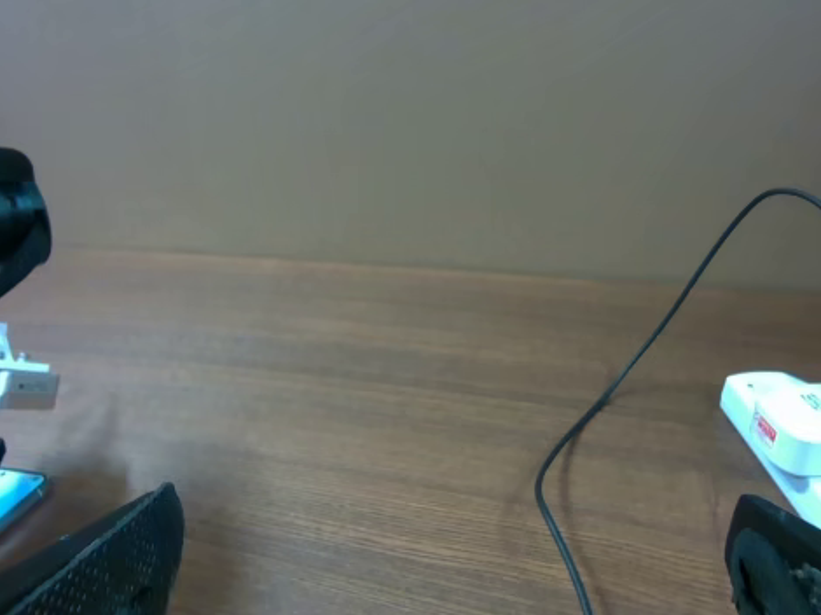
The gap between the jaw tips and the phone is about 0.376 m.
